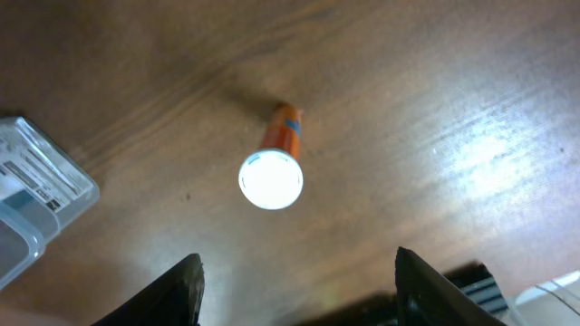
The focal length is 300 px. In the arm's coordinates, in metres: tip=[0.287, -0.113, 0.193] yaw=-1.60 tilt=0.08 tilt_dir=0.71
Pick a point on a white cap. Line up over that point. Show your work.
White cap: at (270, 171)
Going straight down, the gripper lands at: (295, 179)
Gap right in the image ≈ -0.013 m
Gap up in the image ≈ 0.005 m
Image right, in the arm's axes = (cos(yaw), sin(yaw)) = (cos(-1.60), sin(-1.60)) = (-0.029, -1.000)
Image up, in the arm's axes = (-sin(yaw), cos(yaw)) = (1.000, -0.029)
Move = gap right × image right + gap up × image up = -0.013 × (-0.029, -1.000) + 0.005 × (1.000, -0.029) = (0.005, 0.013) m
New position = tip + move = (0.287, -0.113) + (0.005, 0.013) = (0.292, -0.100) m
Distance to move = √(0.005² + 0.013²) = 0.014 m
Lined up before moving (within 0.02 m)? 0.014 < 0.02, so yes
